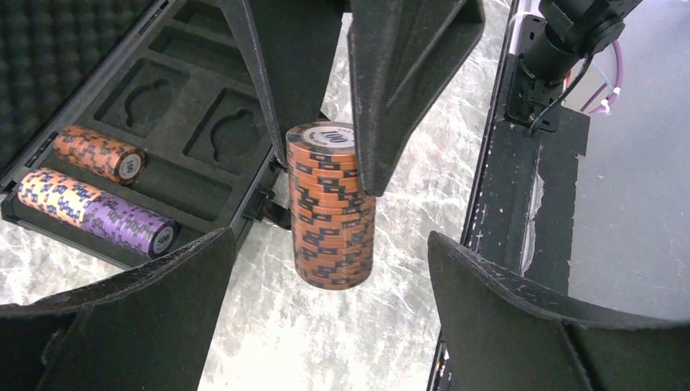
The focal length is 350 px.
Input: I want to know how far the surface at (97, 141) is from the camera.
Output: 13.2 inches
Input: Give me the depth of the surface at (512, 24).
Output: 20.9 inches
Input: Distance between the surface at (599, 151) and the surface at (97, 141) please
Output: 23.0 inches
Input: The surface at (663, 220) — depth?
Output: 16.7 inches
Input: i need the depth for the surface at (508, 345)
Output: 3.0 inches
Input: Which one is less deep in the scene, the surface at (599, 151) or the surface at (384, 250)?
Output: the surface at (384, 250)
